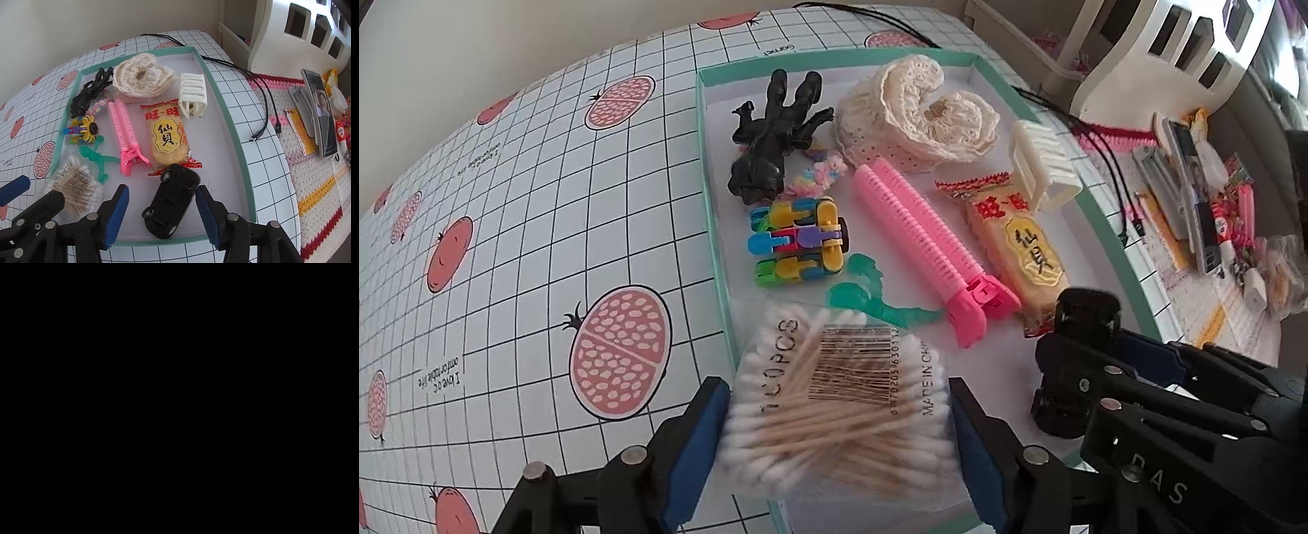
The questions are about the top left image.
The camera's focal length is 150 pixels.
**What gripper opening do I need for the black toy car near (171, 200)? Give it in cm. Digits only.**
3

